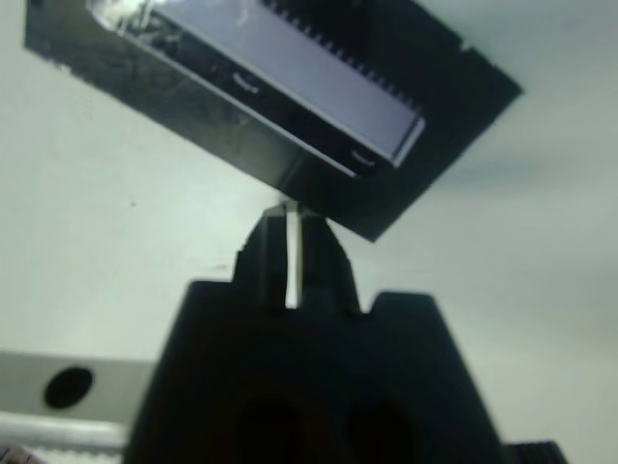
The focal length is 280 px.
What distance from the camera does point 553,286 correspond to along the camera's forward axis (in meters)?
0.126

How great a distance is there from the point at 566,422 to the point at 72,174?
13.32 inches

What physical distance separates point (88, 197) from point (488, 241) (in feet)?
0.563

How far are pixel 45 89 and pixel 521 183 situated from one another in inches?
6.83

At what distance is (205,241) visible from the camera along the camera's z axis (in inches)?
5.23

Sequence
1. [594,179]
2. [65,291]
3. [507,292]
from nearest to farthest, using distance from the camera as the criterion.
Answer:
[594,179], [507,292], [65,291]

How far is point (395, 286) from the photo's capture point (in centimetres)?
13.5

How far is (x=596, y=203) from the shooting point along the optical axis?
0.333 ft

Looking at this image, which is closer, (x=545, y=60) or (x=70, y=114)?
(x=545, y=60)

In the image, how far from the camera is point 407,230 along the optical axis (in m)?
0.117

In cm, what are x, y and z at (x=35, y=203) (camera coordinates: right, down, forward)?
(-12.1, -1.4, 13.1)

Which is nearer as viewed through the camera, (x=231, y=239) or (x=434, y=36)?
(x=434, y=36)

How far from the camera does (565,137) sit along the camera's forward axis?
0.090m

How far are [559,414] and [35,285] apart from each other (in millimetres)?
350

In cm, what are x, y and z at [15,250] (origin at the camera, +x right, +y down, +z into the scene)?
(-15.1, 0.9, 15.1)

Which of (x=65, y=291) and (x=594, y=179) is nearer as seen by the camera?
(x=594, y=179)

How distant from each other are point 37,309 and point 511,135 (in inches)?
10.51

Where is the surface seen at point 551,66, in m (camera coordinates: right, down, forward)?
(0.074, -0.048, 0.079)

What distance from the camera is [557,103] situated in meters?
0.085

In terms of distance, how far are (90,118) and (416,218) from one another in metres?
0.130

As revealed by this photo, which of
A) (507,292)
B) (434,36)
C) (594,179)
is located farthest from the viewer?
(507,292)

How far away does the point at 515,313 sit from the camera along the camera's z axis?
0.137 metres

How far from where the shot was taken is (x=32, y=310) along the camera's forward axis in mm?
183
